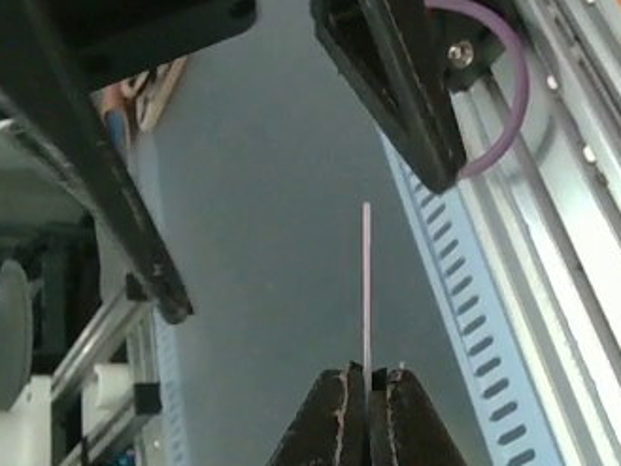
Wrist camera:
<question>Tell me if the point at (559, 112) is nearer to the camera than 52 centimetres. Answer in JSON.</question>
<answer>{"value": true}</answer>
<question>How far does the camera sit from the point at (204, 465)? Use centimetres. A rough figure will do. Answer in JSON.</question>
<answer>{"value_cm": 63}</answer>
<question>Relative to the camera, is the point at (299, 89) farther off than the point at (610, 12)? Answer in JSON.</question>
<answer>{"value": true}</answer>
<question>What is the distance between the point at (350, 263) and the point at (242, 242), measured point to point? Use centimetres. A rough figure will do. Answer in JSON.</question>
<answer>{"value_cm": 16}</answer>
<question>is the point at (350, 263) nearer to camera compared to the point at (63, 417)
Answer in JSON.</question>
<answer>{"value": true}</answer>
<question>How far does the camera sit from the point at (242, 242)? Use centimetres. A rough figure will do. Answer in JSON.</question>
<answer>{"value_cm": 61}</answer>
